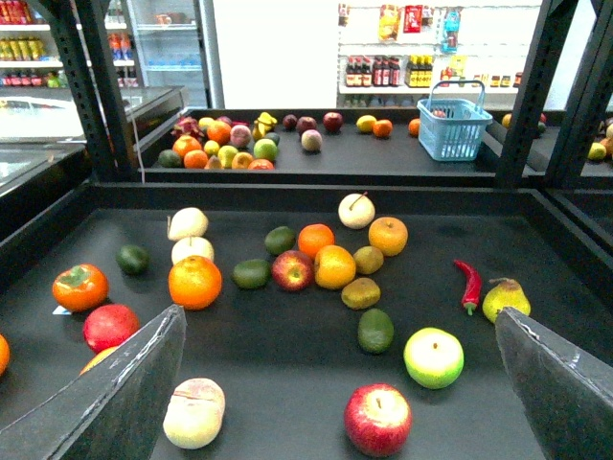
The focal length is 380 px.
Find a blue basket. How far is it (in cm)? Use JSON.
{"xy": [452, 138], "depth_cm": 135.8}
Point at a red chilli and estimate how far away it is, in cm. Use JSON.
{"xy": [473, 280], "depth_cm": 75.1}
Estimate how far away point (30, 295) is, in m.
0.753
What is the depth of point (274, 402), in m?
0.549
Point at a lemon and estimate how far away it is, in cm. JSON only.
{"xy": [365, 124], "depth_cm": 171.0}
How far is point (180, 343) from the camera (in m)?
0.111
